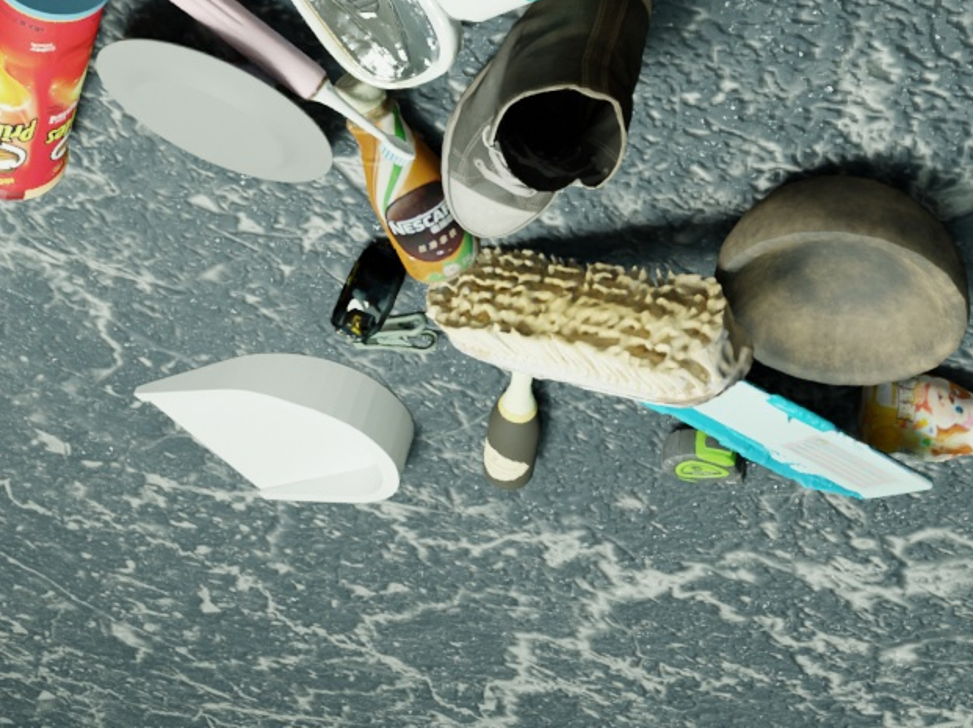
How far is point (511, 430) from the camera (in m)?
1.19
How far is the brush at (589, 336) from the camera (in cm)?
100.5
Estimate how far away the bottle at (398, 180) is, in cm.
101.4
